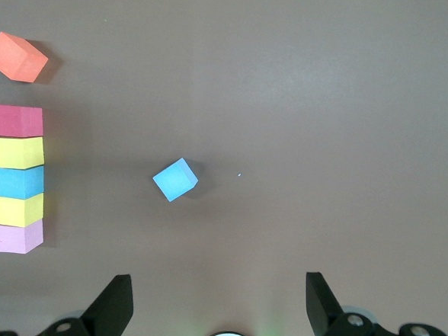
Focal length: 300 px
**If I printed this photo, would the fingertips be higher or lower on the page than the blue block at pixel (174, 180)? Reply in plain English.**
In the photo, the fingertips appear lower than the blue block at pixel (174, 180).

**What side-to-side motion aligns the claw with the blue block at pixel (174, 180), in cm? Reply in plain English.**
It's 11.1 centimeters to the left.

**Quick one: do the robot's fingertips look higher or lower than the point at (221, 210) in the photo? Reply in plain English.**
The robot's fingertips are lower in the photo.

